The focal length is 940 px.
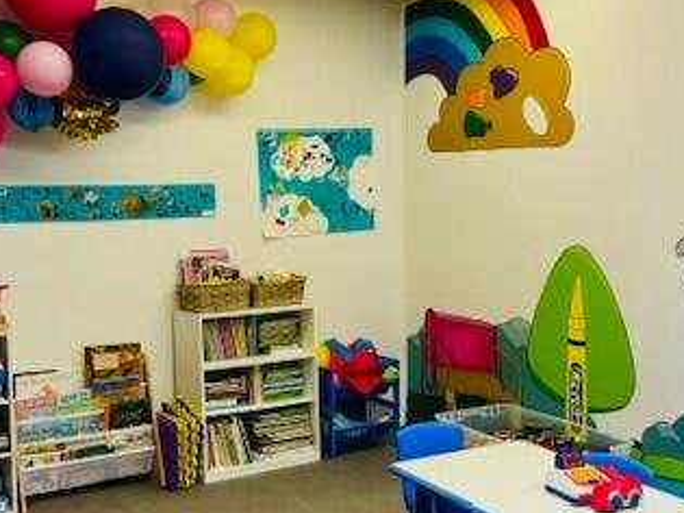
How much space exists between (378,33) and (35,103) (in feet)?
7.79

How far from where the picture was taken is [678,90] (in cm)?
455

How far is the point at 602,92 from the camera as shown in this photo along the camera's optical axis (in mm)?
4957

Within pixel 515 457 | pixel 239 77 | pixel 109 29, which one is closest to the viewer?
pixel 515 457

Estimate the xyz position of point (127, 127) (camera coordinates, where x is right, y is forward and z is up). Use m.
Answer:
(-1.22, 5.43, 0.73)

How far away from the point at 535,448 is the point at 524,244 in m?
1.87

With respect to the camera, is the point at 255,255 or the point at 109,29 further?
the point at 255,255

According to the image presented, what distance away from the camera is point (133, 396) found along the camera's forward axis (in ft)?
17.9

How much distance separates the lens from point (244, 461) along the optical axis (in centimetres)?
556

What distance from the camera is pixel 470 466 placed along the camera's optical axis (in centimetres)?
365

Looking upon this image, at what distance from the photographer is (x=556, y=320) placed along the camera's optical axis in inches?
209

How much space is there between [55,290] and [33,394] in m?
0.58

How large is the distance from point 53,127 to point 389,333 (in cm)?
261

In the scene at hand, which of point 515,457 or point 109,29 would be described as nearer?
point 515,457

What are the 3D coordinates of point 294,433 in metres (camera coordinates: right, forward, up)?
(-0.29, 5.75, -1.08)

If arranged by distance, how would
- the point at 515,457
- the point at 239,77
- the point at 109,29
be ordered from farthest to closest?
the point at 239,77 → the point at 109,29 → the point at 515,457

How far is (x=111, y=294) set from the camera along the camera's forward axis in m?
5.47

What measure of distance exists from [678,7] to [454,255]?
214cm

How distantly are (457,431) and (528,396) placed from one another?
1.55 metres

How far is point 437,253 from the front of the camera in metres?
6.19

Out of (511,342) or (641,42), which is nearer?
(641,42)

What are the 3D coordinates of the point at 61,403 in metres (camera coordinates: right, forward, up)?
(-1.54, 5.26, -0.81)

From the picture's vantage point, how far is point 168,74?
16.9 feet
